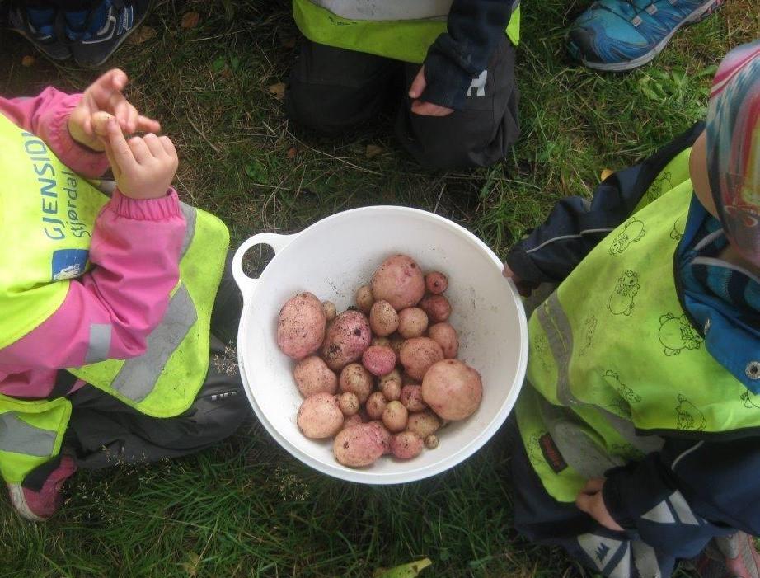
Which is further into the scene, the bowl handle or the surface at <168, 486>? The surface at <168, 486>
Could you estimate how far the potato at <301, 326> is from the camera? Roughly is fine. Don't use digits. Thirty-five inches
Tell me if the surface at <690, 5> is nearer to the camera than 100 inches. Yes
